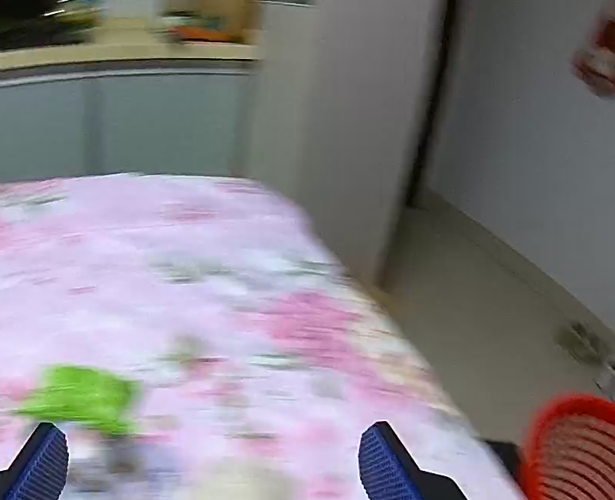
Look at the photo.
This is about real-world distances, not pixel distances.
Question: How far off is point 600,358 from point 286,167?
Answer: 142.9 cm.

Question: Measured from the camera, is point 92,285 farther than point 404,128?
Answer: Nope.

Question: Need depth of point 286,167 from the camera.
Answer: 104.6 cm.

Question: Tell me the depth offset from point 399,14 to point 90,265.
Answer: -60.5 cm.

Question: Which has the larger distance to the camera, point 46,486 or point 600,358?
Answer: Point 600,358.

